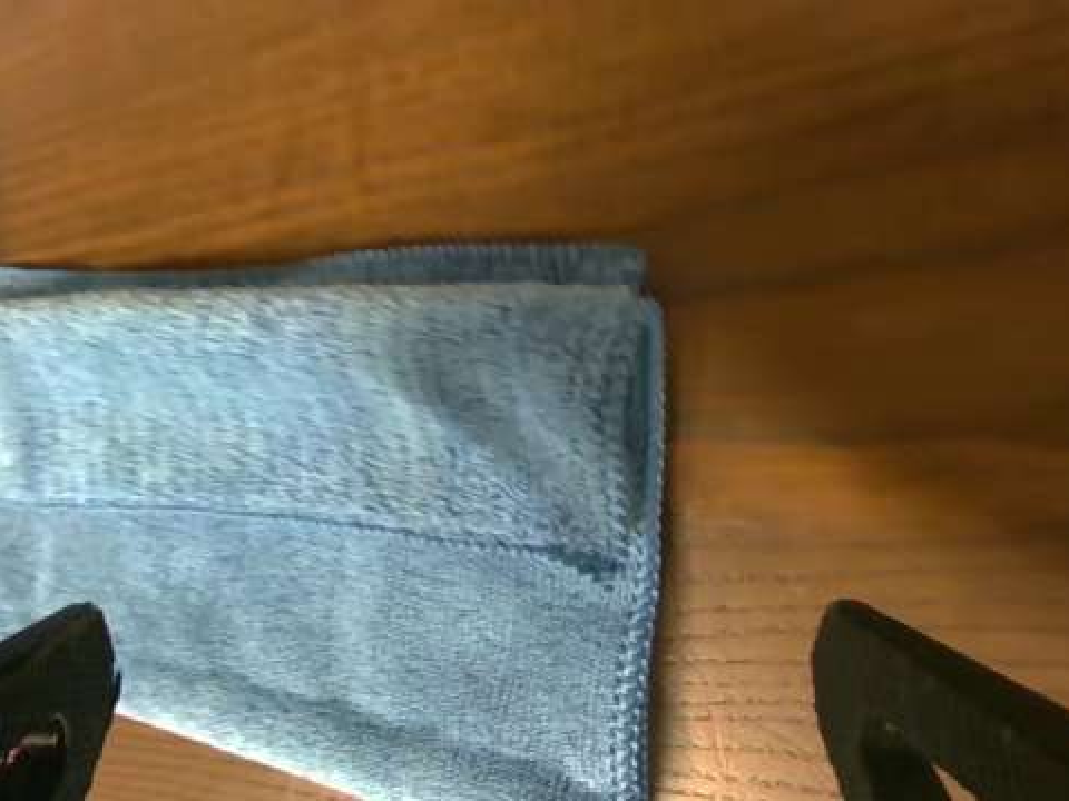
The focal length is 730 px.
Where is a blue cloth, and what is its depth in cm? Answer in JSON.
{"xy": [312, 457], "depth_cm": 16.6}
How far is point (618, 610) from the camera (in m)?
0.141
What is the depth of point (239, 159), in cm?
19.1
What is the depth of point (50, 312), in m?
0.193
